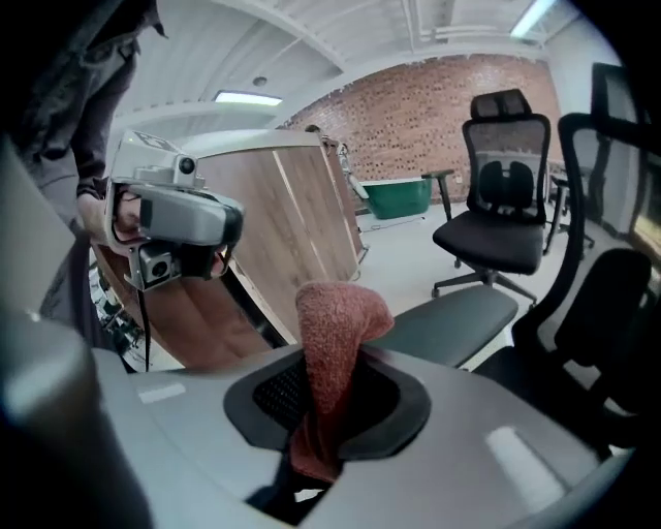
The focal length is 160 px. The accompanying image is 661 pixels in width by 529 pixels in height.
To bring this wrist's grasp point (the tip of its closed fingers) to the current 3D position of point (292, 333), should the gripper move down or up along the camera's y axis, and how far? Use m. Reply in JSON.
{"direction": "down", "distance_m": 0.227}

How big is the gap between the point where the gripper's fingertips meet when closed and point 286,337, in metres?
0.557

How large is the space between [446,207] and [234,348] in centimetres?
119.6

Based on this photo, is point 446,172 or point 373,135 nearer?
point 446,172

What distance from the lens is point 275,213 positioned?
0.550m

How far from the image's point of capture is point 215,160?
34.2 cm

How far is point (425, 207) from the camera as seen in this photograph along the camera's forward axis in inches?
85.84

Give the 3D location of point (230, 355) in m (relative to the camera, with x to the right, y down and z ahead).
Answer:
(-0.352, 0.307, 0.434)

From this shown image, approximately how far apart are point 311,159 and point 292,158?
0.137 meters

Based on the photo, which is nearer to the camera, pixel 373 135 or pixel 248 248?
pixel 248 248

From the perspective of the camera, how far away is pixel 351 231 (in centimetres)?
112.5

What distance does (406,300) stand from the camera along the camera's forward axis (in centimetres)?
97.7

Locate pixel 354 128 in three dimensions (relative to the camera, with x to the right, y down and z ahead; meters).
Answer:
(0.368, -2.401, 2.176)

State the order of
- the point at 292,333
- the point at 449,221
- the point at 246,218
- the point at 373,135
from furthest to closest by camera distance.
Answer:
the point at 373,135
the point at 449,221
the point at 292,333
the point at 246,218

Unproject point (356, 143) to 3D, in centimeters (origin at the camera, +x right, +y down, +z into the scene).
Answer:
(41.1, -218.9, 232.2)

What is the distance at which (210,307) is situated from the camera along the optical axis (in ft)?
1.283

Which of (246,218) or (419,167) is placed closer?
(246,218)

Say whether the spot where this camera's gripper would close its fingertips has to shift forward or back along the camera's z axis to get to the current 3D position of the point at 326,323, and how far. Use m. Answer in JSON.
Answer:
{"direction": "back", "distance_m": 0.027}

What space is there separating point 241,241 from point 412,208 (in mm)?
2464

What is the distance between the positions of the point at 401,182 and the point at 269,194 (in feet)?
7.021

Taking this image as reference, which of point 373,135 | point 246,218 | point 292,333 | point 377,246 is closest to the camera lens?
point 246,218

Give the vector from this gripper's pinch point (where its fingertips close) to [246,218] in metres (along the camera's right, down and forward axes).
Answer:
(-0.273, -0.207, 0.344)

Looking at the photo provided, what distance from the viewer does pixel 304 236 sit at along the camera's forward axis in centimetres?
68.6

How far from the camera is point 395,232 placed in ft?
6.266

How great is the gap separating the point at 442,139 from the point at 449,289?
244.7 cm

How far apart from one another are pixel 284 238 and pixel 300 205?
18.1 centimetres

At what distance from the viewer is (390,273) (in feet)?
4.171
